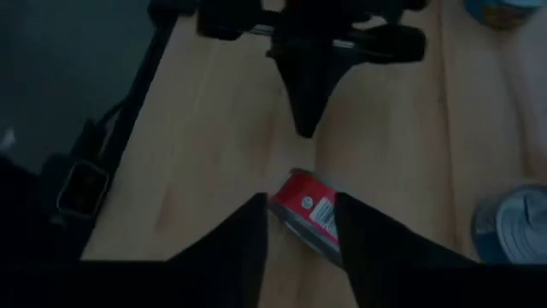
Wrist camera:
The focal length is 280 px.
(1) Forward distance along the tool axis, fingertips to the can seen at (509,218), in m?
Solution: around 0.100 m
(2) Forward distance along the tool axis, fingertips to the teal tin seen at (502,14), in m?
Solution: around 0.279 m
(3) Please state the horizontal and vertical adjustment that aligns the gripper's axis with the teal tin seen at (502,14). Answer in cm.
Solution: right 26.6 cm; up 9.9 cm
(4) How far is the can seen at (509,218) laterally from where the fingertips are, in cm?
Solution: right 18.5 cm
